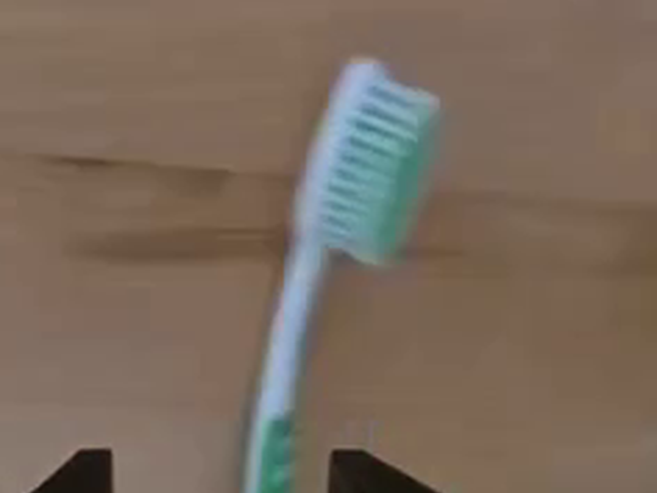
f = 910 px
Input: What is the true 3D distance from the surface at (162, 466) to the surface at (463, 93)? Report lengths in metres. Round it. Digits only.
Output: 0.09
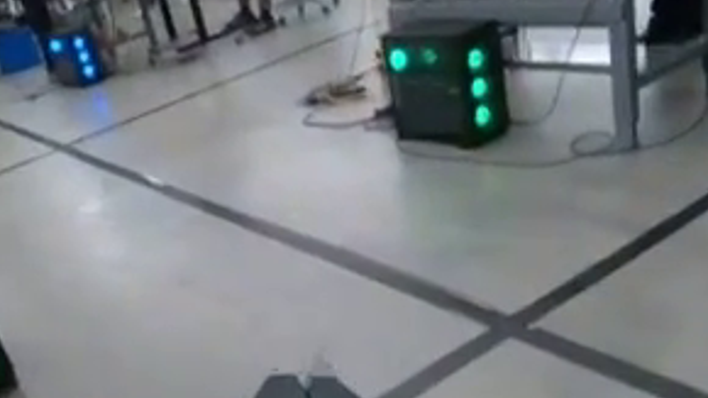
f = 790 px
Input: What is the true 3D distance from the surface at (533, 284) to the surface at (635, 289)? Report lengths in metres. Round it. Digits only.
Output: 0.27
